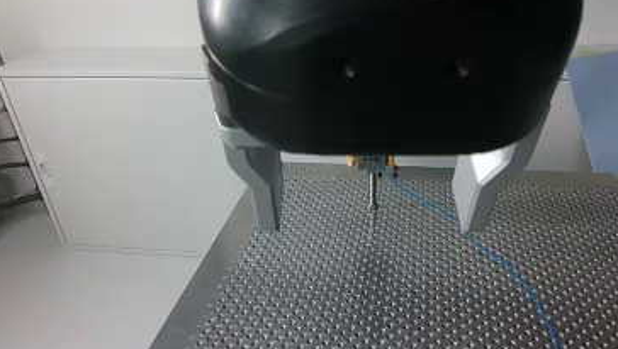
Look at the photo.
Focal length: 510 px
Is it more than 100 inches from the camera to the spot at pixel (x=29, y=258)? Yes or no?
No

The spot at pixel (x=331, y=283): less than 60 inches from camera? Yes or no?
Yes

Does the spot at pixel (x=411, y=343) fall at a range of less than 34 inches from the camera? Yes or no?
Yes

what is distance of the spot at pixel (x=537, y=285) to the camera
Approximately 28.0 inches

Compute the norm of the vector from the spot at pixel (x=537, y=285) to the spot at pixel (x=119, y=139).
Approximately 56.2 inches

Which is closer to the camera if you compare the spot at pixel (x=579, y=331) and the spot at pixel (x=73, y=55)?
The spot at pixel (x=579, y=331)

